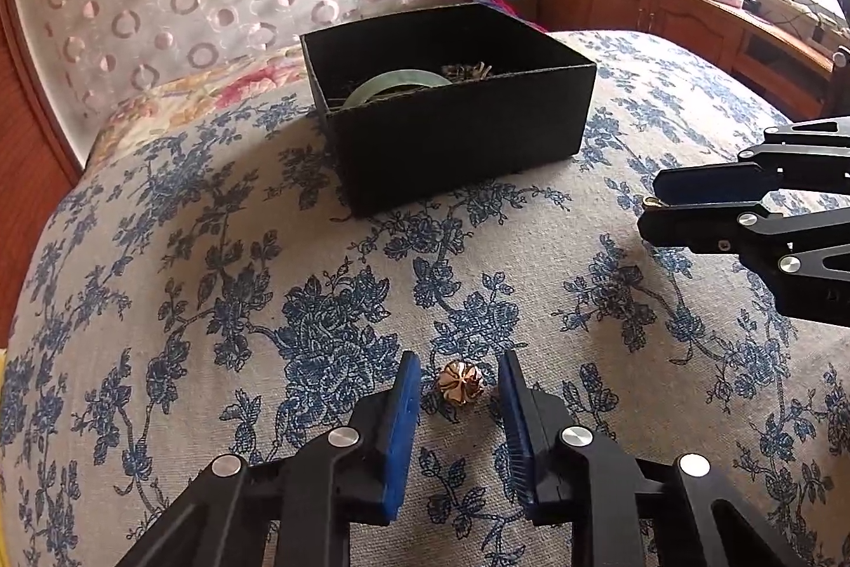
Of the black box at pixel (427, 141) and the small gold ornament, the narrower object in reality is the small gold ornament.
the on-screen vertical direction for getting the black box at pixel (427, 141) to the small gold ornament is down
